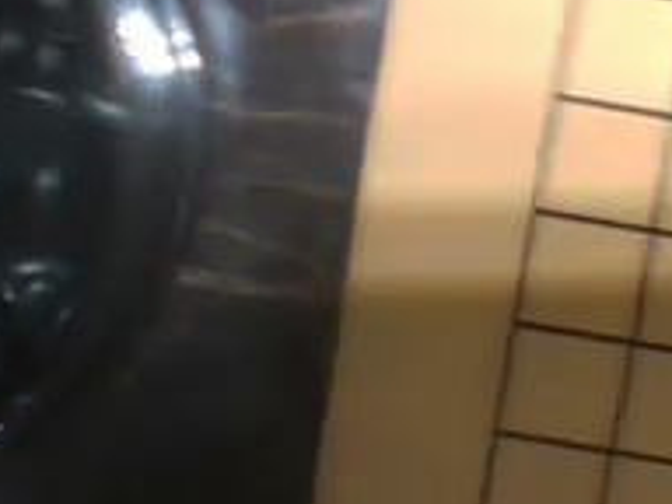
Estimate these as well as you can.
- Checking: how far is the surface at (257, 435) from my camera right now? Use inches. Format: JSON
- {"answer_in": 12.6}
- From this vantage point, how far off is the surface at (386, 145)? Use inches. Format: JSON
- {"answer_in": 12.2}
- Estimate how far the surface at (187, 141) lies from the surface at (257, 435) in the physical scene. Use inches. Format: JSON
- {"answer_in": 2.4}
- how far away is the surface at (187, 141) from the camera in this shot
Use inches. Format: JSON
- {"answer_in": 11.9}
